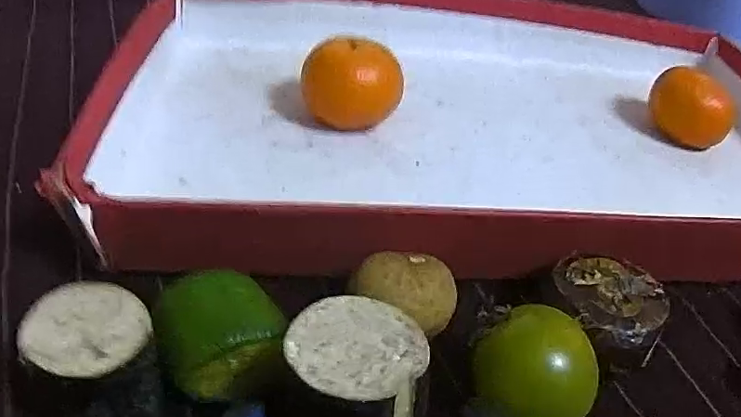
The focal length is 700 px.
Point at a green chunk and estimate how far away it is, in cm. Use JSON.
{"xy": [220, 333], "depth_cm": 16.2}
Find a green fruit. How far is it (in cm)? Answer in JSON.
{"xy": [534, 366], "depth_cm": 16.5}
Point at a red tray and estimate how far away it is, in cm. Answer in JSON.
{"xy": [499, 241], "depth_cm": 20.6}
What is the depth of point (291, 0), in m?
0.34
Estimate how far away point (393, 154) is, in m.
0.28
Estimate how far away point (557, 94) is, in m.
0.34
